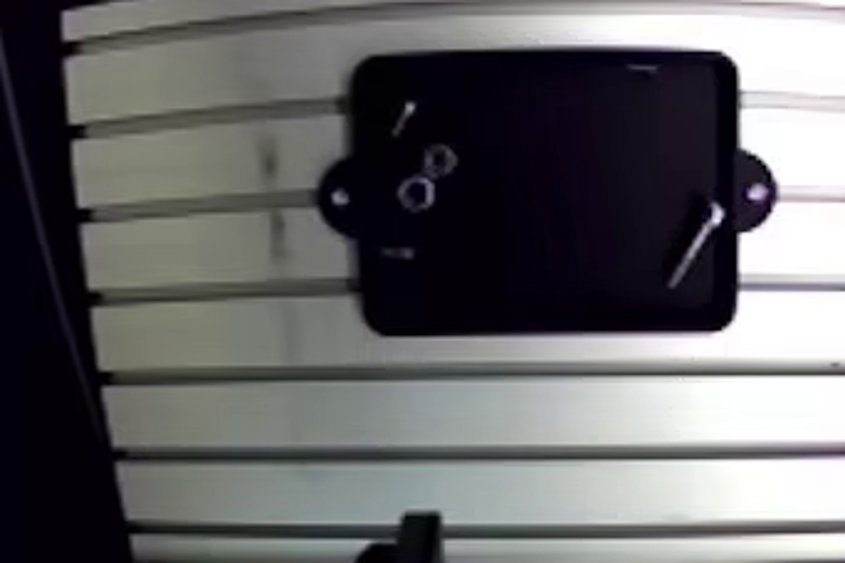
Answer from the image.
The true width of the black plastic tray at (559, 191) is 150 millimeters.
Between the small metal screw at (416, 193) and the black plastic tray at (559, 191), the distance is 76 millimeters.
